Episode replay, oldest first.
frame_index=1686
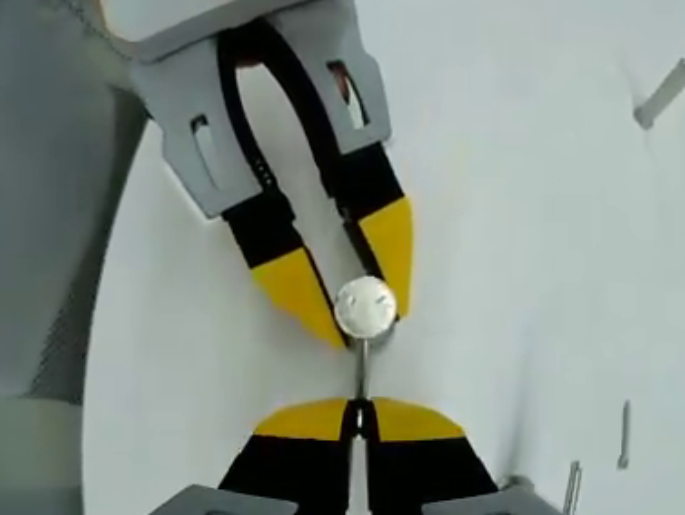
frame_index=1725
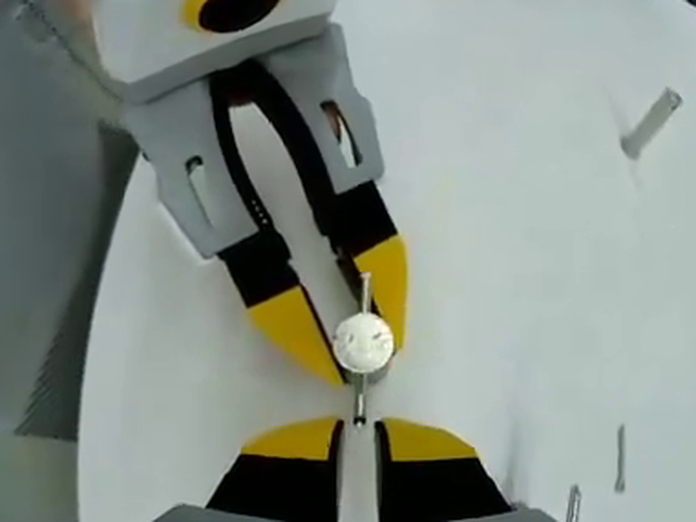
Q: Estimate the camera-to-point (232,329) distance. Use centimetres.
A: 18.4 cm.
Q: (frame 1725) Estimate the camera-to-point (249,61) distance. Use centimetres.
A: 11.7 cm.
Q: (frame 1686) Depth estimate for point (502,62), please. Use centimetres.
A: 21.5 cm.
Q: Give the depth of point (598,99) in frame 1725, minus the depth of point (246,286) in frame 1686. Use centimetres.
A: 4.7 cm.
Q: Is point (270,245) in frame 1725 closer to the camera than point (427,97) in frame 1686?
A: Yep.
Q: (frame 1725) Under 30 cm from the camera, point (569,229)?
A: Yep.
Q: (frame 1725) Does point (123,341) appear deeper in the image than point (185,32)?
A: Yep.
